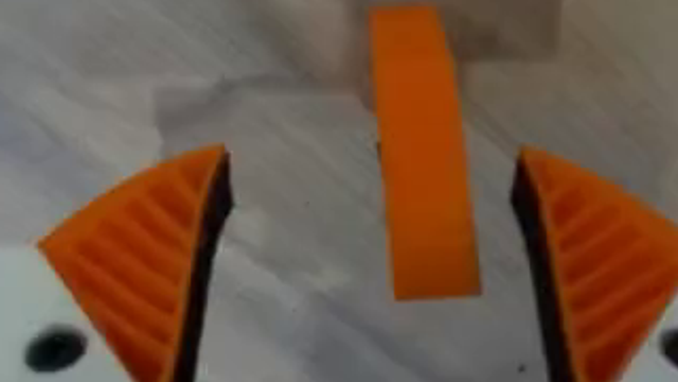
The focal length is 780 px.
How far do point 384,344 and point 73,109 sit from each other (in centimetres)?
14.2

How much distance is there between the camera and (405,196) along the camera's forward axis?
168 millimetres

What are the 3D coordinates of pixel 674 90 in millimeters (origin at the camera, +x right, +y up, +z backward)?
(108, 33, -247)

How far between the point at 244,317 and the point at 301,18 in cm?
11.6

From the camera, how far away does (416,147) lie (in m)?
0.170

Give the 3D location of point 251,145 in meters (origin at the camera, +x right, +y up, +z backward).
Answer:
(-0.029, 0.015, -0.254)

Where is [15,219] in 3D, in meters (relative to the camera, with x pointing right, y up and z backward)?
(-0.110, -0.010, -0.267)

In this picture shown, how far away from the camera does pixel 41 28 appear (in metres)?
0.234

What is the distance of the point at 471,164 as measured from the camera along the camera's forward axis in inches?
10.21

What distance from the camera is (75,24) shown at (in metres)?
0.234

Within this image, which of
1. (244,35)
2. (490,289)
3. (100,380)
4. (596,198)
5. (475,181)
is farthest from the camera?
(490,289)

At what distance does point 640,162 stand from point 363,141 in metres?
0.094

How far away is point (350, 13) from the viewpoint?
0.233m

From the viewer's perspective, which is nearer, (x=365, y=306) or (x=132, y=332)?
(x=132, y=332)

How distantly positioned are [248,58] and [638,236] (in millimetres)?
125

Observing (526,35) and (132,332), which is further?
(526,35)

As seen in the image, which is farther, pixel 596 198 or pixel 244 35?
pixel 244 35

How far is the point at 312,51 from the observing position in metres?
0.239

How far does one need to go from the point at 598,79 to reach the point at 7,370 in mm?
188

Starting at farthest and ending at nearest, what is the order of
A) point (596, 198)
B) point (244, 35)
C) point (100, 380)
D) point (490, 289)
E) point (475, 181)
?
point (490, 289), point (475, 181), point (244, 35), point (596, 198), point (100, 380)

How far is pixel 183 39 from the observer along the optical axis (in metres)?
0.236

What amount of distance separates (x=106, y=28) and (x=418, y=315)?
149 millimetres

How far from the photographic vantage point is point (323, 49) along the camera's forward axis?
0.782ft
